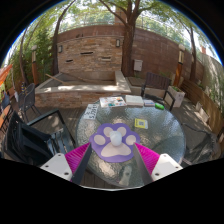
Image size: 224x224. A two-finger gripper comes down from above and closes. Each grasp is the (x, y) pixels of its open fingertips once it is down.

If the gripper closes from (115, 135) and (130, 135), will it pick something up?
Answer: No

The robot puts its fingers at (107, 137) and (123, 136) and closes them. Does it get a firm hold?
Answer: Yes

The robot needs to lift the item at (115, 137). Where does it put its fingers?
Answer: [[108, 138], [123, 137]]

